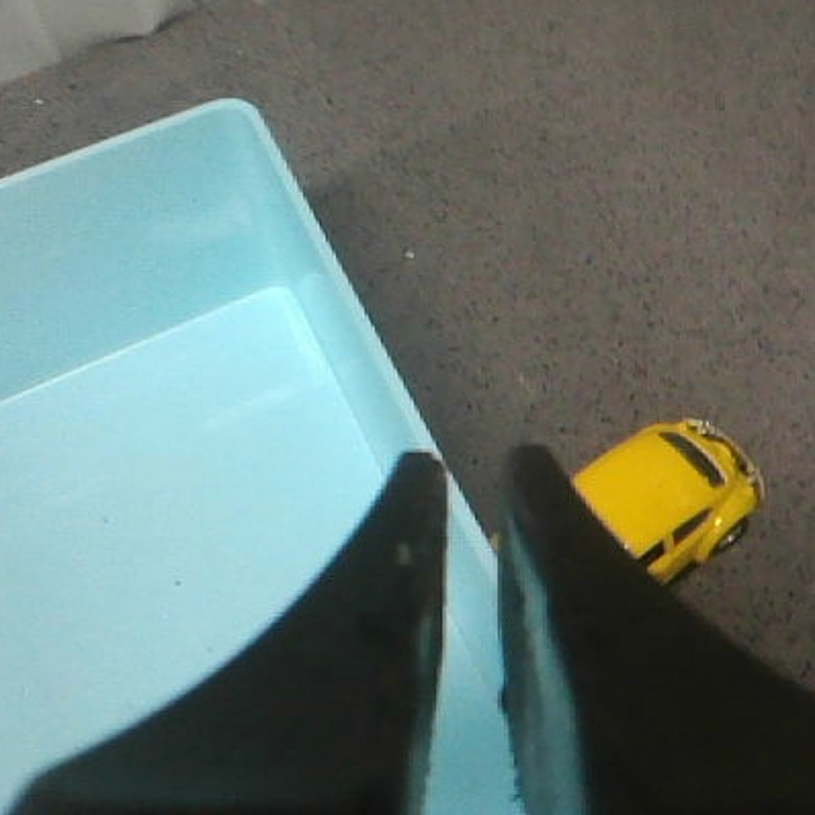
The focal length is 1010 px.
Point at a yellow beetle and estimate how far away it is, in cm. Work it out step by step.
Location: (676, 492)
Edge pixels: (634, 435), (720, 550)
Size in pixels = √((720 − 634)² + (550 − 435)²) = 144 px
Real size ≈ 4.9 cm
Distance = focal length × real size ÷ size in pixels = 1010 × 4.9 ÷ 144 = 34.4 cm
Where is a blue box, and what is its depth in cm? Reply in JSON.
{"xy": [111, 406], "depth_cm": 40.7}
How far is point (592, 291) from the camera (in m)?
0.431
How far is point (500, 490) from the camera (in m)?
0.377
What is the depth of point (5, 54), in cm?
53.3
